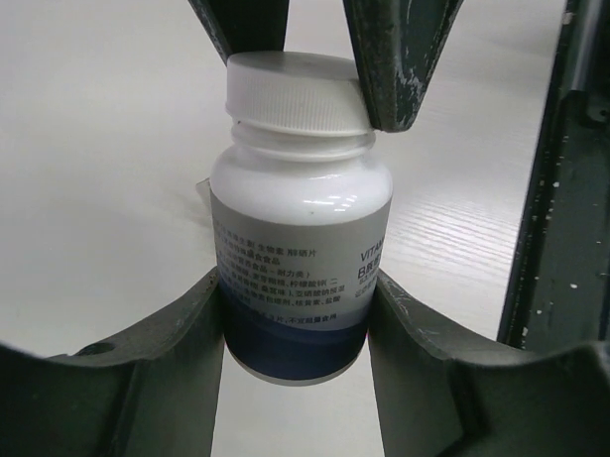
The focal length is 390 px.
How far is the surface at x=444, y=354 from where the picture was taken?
6.9 centimetres

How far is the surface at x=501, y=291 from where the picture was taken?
33.1 centimetres

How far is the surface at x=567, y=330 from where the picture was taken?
31.7 centimetres

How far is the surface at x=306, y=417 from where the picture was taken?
31.6 centimetres

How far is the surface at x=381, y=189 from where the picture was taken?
10.3 centimetres

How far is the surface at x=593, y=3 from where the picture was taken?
38.6 centimetres

